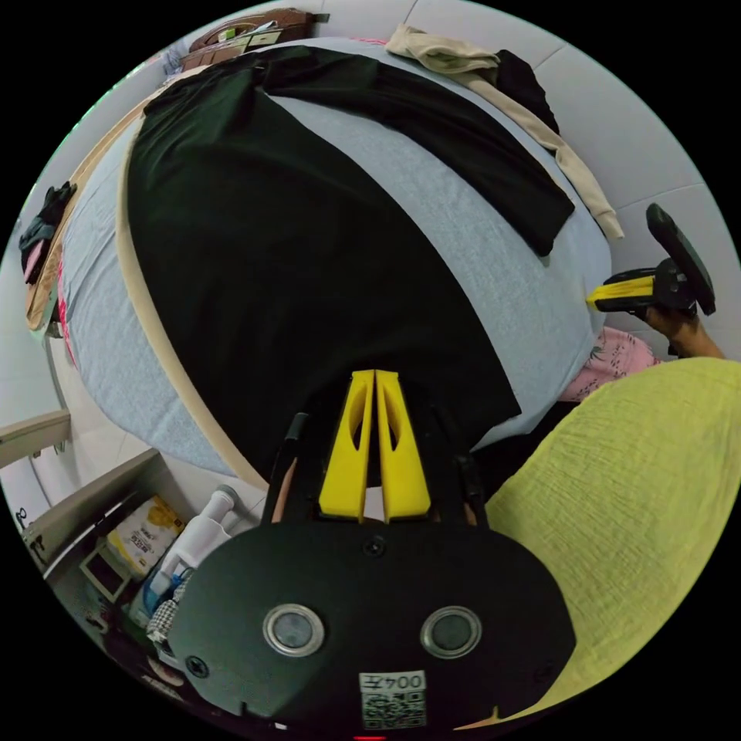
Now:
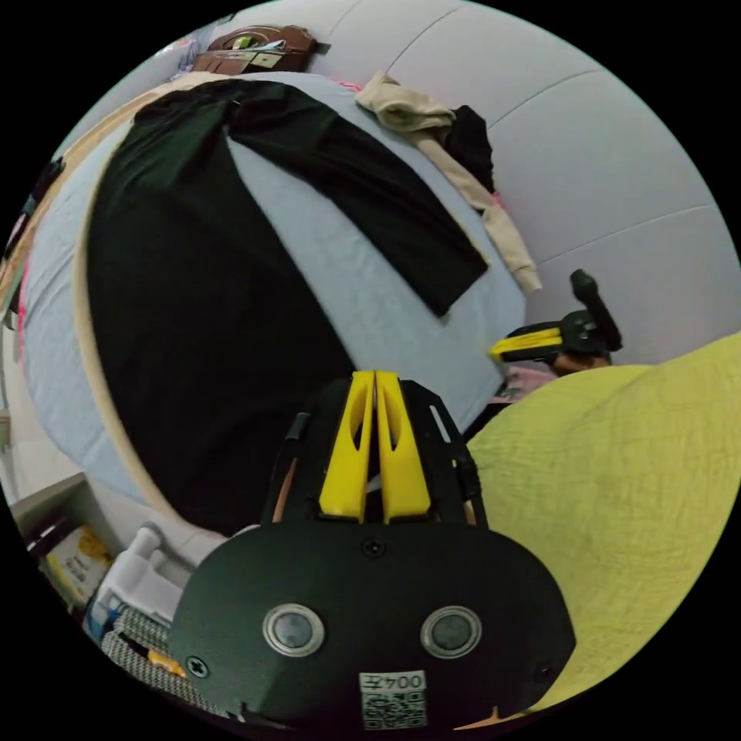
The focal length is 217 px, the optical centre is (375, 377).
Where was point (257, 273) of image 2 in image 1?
[345, 205]
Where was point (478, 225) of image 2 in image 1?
[553, 164]
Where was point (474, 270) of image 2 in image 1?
[564, 209]
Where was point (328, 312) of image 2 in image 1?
[432, 246]
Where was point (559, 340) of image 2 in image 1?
[651, 292]
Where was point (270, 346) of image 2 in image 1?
[373, 283]
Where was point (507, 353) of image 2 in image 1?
[601, 301]
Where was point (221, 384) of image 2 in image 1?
[318, 328]
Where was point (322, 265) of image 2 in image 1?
[415, 196]
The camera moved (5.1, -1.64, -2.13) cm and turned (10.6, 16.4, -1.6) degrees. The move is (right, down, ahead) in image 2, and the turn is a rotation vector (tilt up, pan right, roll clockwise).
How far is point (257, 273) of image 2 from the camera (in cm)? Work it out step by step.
Match in image 1: (345, 205)
Lens distortion: too large to triangulate
Depth by eye: about 18.8 cm
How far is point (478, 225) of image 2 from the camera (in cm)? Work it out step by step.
Match in image 1: (553, 164)
Lens distortion: too large to triangulate
Depth by eye: about 39.6 cm
